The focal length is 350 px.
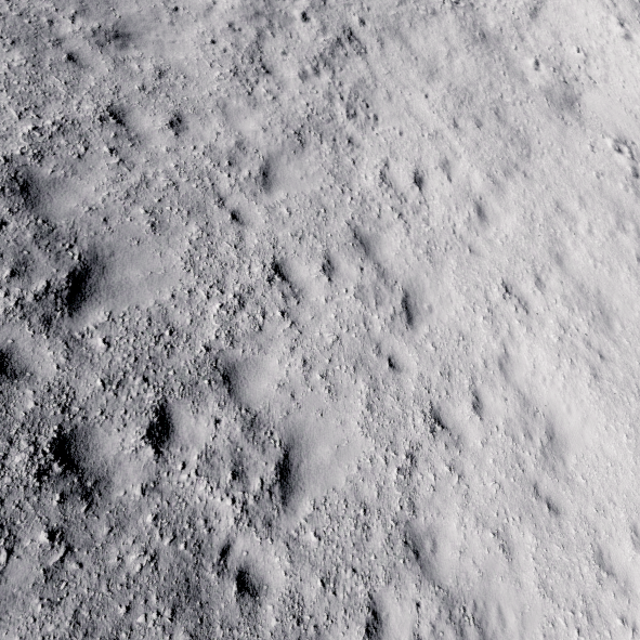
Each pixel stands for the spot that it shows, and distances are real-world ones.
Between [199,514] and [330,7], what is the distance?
46.3 ft

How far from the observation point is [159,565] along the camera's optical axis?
14.2ft

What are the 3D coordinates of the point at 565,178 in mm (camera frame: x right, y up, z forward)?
(8031, 4626, 11012)

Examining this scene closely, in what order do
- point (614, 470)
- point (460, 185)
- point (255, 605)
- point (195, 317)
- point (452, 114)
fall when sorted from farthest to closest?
point (452, 114)
point (460, 185)
point (614, 470)
point (195, 317)
point (255, 605)

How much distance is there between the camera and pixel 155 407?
496 centimetres

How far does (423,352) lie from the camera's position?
278 inches

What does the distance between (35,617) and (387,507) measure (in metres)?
4.49

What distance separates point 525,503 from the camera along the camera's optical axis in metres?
6.49

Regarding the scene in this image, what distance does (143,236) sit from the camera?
19.1 ft

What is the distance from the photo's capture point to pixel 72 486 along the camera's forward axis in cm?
426

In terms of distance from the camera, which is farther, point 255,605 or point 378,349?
point 378,349

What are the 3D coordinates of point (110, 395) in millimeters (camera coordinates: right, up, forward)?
(-2821, -1026, 4795)

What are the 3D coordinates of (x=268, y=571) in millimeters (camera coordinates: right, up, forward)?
(-693, -3394, 4735)

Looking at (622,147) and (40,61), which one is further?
(622,147)

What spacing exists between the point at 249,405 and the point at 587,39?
2271cm

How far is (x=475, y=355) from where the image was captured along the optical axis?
7465 mm

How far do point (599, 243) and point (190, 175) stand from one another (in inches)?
449

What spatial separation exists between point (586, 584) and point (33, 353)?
9795 millimetres

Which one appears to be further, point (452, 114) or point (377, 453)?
point (452, 114)

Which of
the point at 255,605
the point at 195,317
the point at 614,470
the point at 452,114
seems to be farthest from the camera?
the point at 452,114

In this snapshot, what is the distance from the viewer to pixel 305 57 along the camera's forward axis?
9.47 m

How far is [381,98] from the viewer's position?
32.7ft

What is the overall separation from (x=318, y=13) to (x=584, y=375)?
41.5 feet
